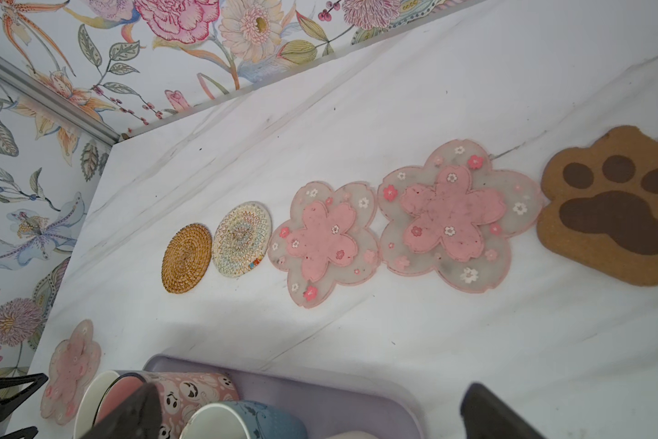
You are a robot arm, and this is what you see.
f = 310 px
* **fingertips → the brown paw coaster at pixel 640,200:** 31 centimetres
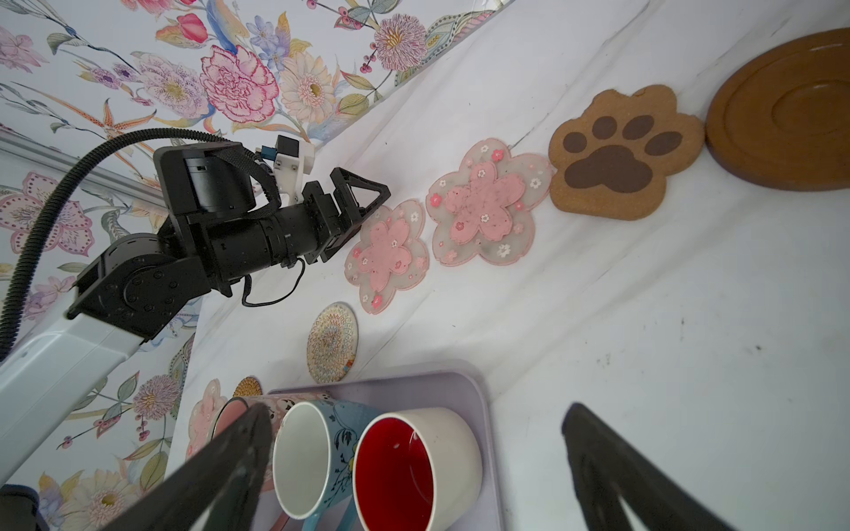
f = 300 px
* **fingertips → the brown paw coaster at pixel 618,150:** 29 centimetres
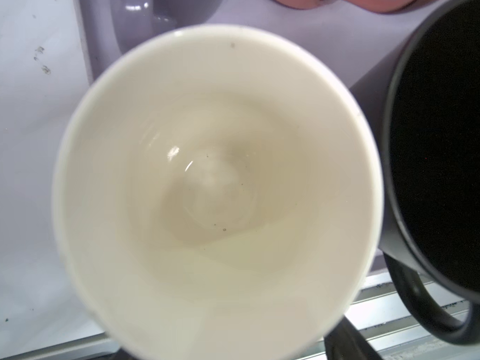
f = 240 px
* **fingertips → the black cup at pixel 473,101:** 14 centimetres
